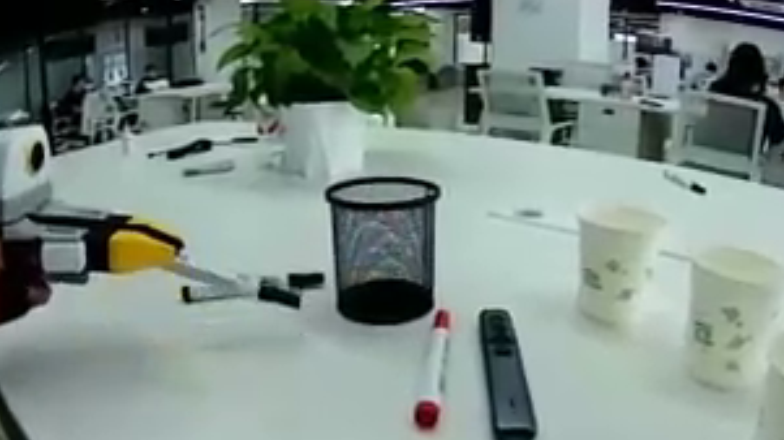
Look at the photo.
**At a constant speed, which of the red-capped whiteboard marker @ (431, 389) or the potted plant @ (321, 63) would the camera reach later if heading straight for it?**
The potted plant.

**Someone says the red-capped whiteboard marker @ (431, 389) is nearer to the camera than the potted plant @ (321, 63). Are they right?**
Yes.

